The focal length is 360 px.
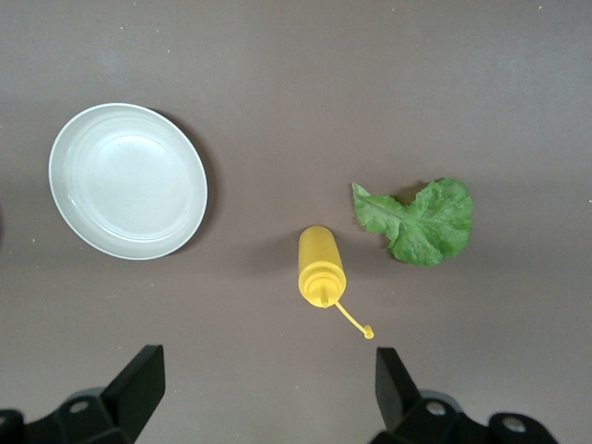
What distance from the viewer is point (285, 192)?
1.552 ft

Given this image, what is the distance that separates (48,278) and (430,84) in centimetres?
57.9

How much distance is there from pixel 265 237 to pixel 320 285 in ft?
0.536

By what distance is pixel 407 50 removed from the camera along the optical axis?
42.3 centimetres

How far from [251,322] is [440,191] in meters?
0.319

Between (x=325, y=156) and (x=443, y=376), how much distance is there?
1.250ft

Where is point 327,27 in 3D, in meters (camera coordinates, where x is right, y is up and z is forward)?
(0.037, 0.225, 0.418)

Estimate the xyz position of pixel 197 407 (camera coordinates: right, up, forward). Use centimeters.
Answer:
(-15.7, -29.6, 57.3)

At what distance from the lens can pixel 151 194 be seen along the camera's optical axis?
0.471m

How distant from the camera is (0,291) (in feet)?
1.713

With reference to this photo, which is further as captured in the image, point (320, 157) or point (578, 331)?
point (578, 331)

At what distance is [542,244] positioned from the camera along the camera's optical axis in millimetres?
486

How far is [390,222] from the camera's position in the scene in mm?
471

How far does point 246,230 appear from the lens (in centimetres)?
48.9

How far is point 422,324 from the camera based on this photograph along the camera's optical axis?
524 mm

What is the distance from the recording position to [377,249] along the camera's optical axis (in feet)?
1.616

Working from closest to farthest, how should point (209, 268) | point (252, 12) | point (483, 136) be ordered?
point (252, 12) < point (483, 136) < point (209, 268)

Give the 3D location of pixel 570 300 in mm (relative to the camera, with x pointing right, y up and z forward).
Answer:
(392, -112, 508)

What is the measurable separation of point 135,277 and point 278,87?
326 millimetres

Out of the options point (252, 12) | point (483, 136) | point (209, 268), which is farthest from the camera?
point (209, 268)

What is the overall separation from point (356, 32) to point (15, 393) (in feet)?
2.397

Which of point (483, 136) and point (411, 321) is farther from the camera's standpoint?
point (411, 321)
